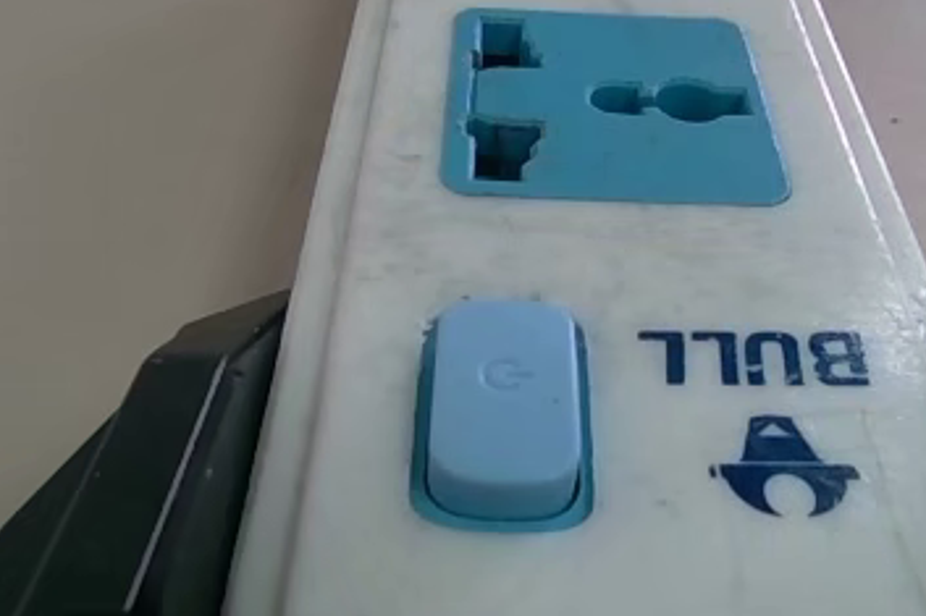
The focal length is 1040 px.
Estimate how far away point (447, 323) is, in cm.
7.9
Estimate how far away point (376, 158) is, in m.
0.099
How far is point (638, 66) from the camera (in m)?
0.110
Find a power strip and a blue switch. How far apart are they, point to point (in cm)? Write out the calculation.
Power strip: pixel (636, 533), depth ≈ 7.1 cm
Blue switch: pixel (502, 462), depth ≈ 7.0 cm
Difference across the image ≈ 1.0 cm
Depth difference = 7.1 - 7.0 = 0.1 cm
Distance = √(difference across the image² + depth difference²) = √(1.0² + 0.1²) = 1.0 cm
